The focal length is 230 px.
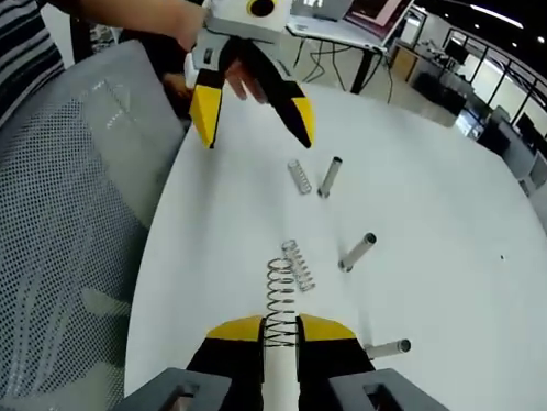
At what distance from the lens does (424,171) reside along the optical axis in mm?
385

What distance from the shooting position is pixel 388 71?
3891mm

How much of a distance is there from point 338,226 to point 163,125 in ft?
0.881

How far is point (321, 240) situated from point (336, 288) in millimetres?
57

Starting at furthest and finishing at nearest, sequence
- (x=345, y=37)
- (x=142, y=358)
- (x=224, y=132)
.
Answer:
(x=345, y=37) → (x=224, y=132) → (x=142, y=358)

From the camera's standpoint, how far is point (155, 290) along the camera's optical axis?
0.603 feet

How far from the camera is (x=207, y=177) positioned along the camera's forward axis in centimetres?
28.0

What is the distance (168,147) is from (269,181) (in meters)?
0.153

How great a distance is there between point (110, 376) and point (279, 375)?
0.164 meters

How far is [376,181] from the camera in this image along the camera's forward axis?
33.0 centimetres

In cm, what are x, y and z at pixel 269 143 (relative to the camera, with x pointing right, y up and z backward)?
(-0.6, 9.4, -34.4)

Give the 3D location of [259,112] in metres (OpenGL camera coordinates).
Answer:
(-0.025, 0.170, -0.402)

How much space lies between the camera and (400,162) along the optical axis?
1.261 feet

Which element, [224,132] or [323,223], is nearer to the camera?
[323,223]

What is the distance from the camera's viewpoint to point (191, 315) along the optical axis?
176mm

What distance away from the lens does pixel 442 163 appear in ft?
1.423

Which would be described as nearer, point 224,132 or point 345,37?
point 224,132

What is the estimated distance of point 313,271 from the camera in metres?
0.223

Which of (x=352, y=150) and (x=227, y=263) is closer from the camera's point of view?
(x=227, y=263)

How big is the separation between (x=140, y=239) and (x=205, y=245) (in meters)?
0.086

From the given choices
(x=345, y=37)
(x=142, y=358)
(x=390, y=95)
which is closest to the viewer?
(x=142, y=358)

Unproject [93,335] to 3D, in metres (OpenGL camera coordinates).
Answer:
(-0.167, -0.117, -0.141)

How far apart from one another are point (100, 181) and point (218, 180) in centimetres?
14.1
